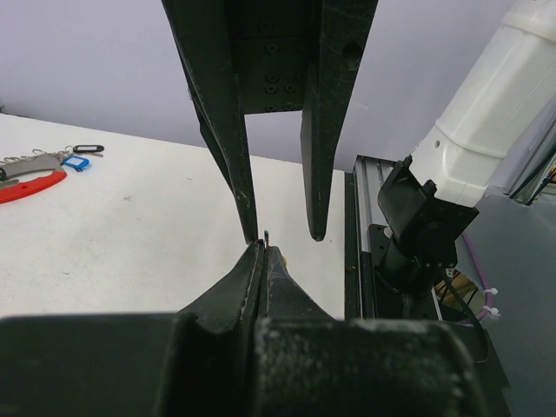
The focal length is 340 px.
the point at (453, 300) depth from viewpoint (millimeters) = 410
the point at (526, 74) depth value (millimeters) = 246
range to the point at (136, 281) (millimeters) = 379
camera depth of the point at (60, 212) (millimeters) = 454
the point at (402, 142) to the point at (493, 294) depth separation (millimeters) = 212
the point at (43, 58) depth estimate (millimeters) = 628
